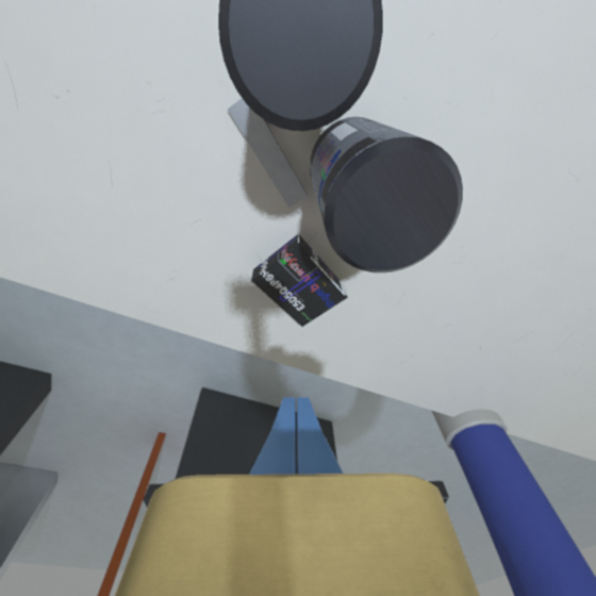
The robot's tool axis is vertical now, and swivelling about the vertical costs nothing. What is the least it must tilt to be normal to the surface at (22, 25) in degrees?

0

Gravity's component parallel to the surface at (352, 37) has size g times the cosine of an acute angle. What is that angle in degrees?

90

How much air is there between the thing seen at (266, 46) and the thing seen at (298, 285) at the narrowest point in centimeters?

9.5

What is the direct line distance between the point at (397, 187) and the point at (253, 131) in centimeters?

13.9

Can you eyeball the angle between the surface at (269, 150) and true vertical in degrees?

90

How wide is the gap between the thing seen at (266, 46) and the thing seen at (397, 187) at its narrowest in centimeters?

1.8

